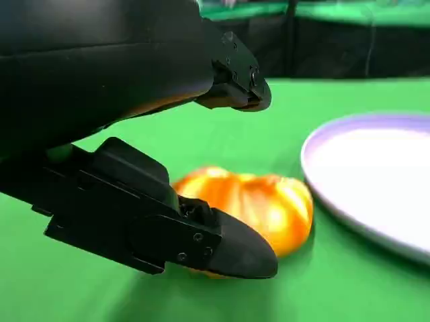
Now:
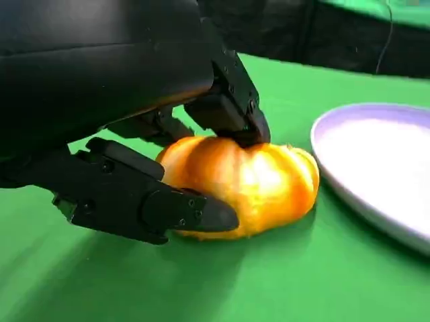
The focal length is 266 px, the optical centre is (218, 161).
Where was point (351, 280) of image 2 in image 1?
[353, 296]
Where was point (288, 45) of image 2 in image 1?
[277, 60]
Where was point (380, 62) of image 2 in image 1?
[368, 64]
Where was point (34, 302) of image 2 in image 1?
out of view
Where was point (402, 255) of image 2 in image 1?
[400, 266]
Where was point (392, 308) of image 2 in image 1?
[393, 320]
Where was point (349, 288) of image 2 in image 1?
[351, 305]
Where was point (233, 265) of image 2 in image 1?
[242, 296]
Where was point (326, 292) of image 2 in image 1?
[329, 311]
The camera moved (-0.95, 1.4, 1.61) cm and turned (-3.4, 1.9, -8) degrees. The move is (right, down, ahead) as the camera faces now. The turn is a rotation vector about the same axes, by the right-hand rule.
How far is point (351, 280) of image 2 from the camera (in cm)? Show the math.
In image 1: (353, 296)
Lens distortion: small
Corrected for the turn = (353, 296) rotated by (3.4, -1.9, 8) degrees = (320, 291)
Parallax in x = 320 − 351 = -31 px
Pixels from centre = 320 − 218 = 102 px
Depth = (focal length × move right − pixels from centre × move ahead) ÷ parallax = (266 × (-0.95) − 102 × 1.61) ÷ (-31) = (-252.7 − 164.22) ÷ (-31) = -416.92 ÷ (-31) = 13.4 cm
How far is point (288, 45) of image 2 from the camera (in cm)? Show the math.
In image 1: (277, 60)
Lens distortion: small
Corrected for the turn = (277, 60) rotated by (3.4, -1.9, 8) degrees = (284, 51)
Parallax in y = 51 − 45 = 6 px, too small to triangulate
Depth ≈ 81.6 cm
